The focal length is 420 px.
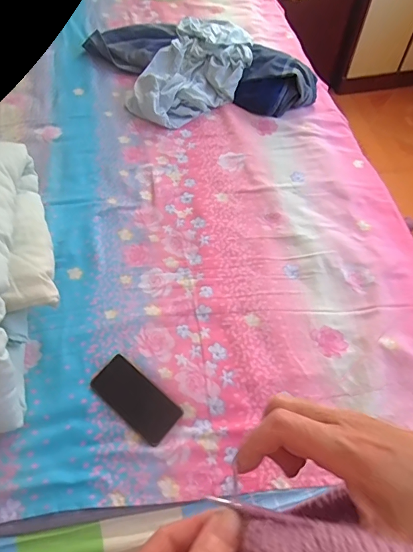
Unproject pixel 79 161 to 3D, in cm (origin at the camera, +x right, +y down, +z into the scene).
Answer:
(-32.5, -29.1, 107.4)

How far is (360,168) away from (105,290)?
0.717 metres

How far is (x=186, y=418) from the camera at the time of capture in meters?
0.727

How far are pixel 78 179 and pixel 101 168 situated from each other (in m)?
0.067

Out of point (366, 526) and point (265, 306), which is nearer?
point (366, 526)

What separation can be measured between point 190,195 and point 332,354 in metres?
0.496

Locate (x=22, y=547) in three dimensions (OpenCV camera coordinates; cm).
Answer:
(-27.6, 40.7, 63.3)

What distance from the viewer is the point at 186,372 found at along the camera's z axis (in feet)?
2.509

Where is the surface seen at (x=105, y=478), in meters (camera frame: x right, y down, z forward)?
(-0.163, 0.328, 0.683)

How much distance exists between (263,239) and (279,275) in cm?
10.1

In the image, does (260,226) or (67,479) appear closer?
(67,479)

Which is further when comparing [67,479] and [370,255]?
[370,255]

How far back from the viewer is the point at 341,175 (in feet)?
3.466

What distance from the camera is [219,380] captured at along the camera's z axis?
0.761 m

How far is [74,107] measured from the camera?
1217 mm

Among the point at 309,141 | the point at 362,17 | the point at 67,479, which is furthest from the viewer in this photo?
the point at 362,17

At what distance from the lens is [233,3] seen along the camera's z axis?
1573 mm

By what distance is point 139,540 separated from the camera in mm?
641

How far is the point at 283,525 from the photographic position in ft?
0.701

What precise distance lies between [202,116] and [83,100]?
0.359 m

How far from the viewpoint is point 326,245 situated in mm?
923

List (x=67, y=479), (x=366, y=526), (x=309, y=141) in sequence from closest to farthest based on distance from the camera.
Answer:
(x=366, y=526) < (x=67, y=479) < (x=309, y=141)

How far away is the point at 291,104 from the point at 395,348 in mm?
748
